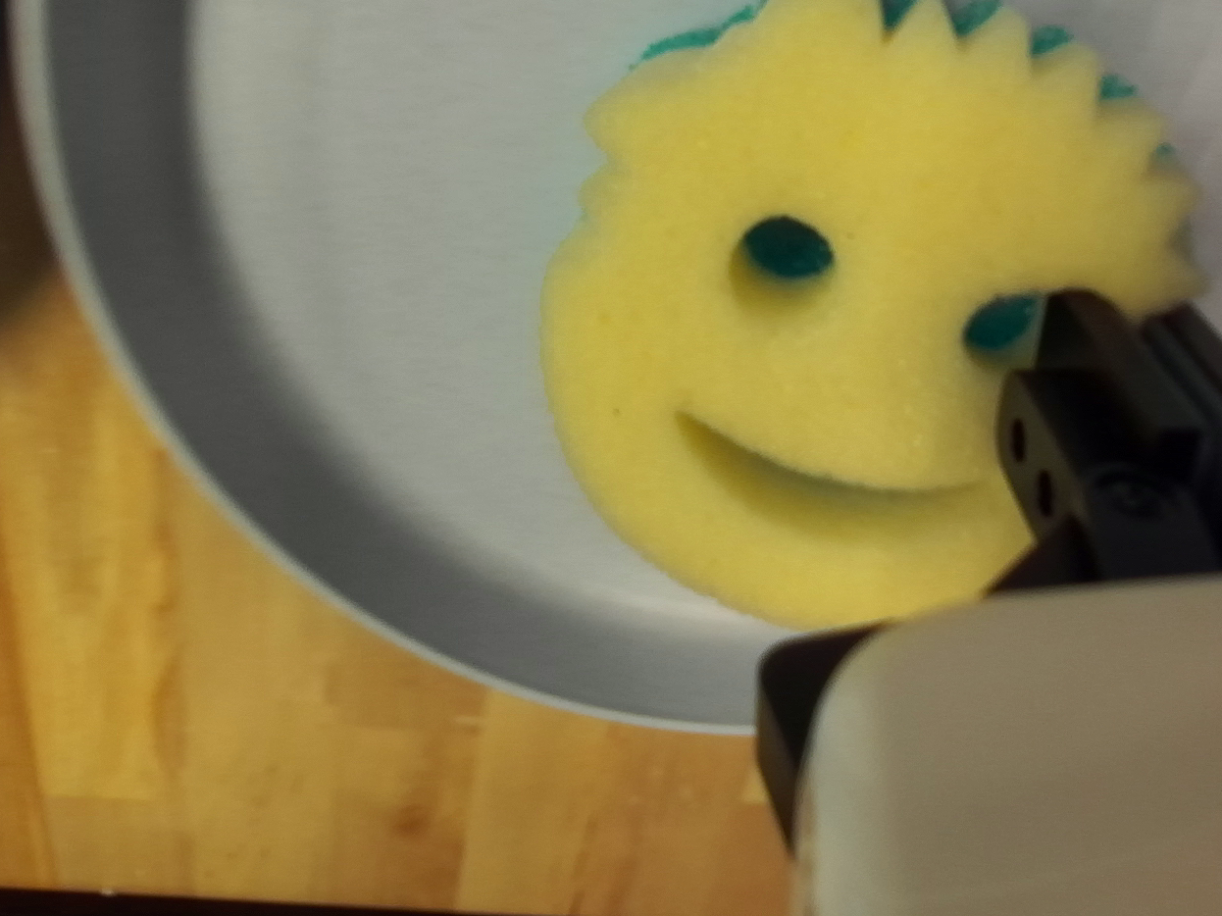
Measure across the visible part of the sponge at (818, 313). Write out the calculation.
True size ≈ 10.0 cm
Opposite edges: (652, 561), (1017, 17)
Size in the image = sqrt((1017 - 652)^2 + (561 - 17)^2) = 655 px
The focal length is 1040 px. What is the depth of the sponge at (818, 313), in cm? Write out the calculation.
Depth = focal length * true size / size in the image = 1040 * 10.0 / 655 = 15.9 cm
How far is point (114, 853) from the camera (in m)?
0.275
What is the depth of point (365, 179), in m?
0.179
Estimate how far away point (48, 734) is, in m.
0.249
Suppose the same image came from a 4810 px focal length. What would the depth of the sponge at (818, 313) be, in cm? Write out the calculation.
Depth = focal length * true size / size in the image = 4810 * 10.0 / 655 = 73.4 cm
